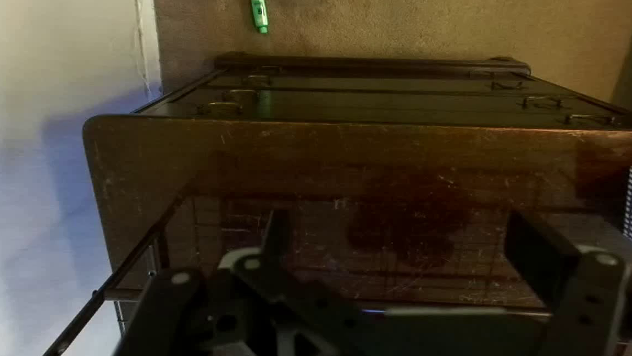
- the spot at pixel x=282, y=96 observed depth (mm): 752
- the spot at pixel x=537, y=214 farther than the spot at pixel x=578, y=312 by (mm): 508
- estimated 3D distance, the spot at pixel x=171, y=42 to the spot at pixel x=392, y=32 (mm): 685
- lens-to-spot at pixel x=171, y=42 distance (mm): 1260
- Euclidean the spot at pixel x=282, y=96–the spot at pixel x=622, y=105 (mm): 1162
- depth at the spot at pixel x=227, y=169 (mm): 571
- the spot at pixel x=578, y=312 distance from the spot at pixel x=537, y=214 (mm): 577
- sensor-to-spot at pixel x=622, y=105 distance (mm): 1264
